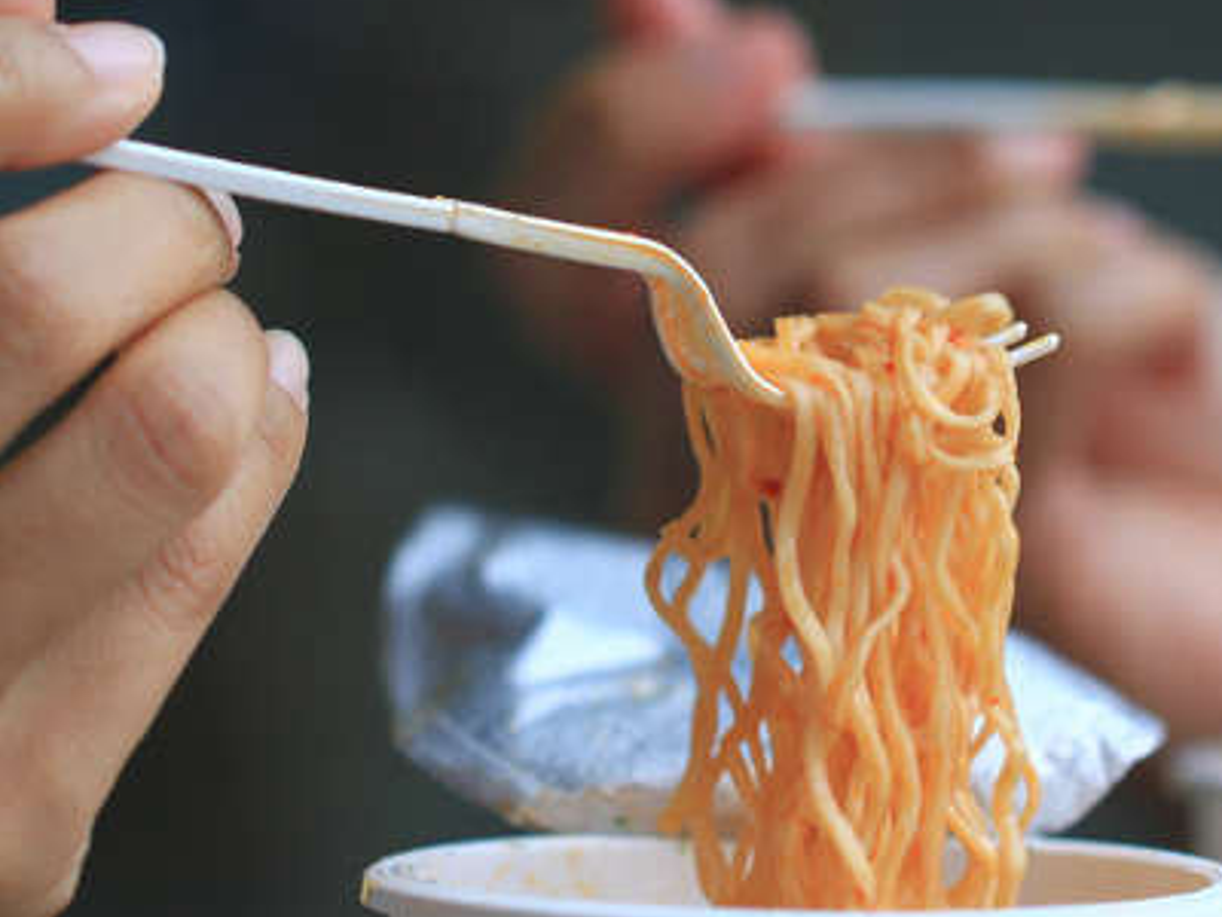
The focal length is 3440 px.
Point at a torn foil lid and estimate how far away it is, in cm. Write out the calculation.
Location: (618, 680)
Edge pixels: (386, 643), (1150, 753)
Size in the image = √((1150 - 386)² + (753 - 643)²) = 772 px
Actual size ≈ 10.0 cm
Depth = focal length · actual size / size in the image = 3440 · 10.0 / 772 = 44.6 cm
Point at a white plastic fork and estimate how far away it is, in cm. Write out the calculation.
Location: (517, 233)
Edge pixels: (87, 160), (1058, 343)
Size in the image = √((1058 - 87)² + (343 - 160)²) = 988 px
Actual size ≈ 10.6 cm
Depth = focal length · actual size / size in the image = 3440 · 10.6 / 988 = 36.9 cm
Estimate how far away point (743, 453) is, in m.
0.397
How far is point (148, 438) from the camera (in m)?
0.340
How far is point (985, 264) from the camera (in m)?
0.654
